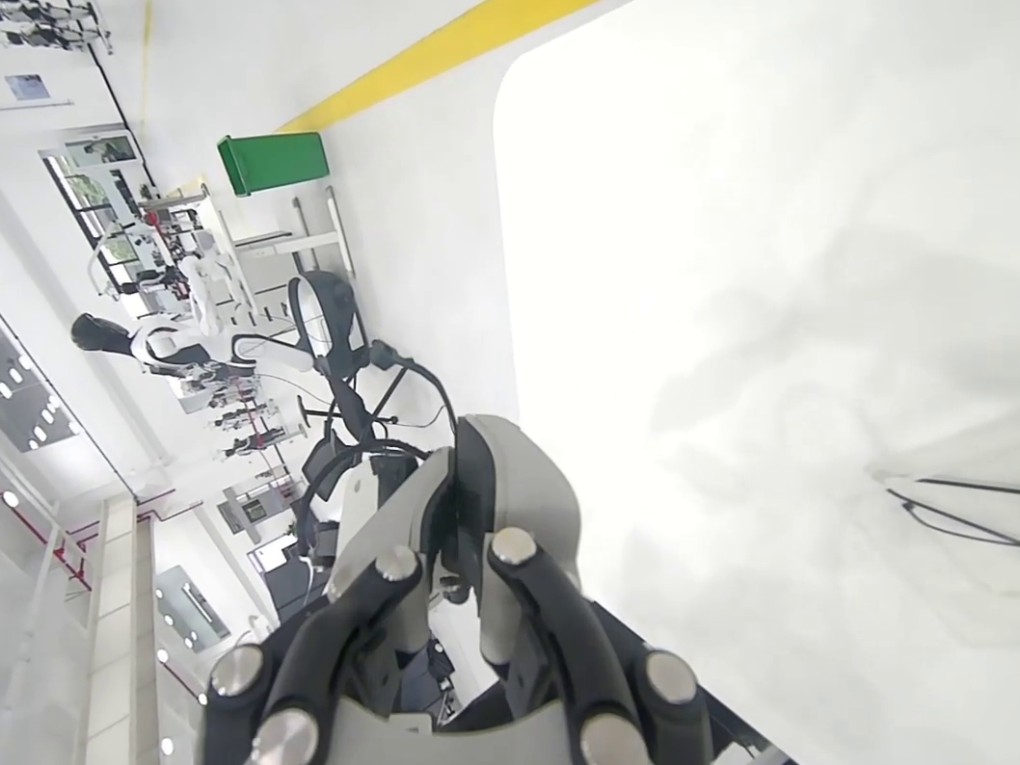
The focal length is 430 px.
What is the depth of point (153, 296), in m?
6.204
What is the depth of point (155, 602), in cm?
615.5
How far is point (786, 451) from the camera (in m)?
0.295
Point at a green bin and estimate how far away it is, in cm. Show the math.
Pixel: (272, 161)
Opposite edges: (226, 169), (323, 146)
Size in the image = √((323 - 226)² + (169 - 146)²) = 100 px
Actual size ≈ 50.1 cm
Distance = focal length · actual size / size in the image = 430 · 50.1 / 100 = 215.4 cm
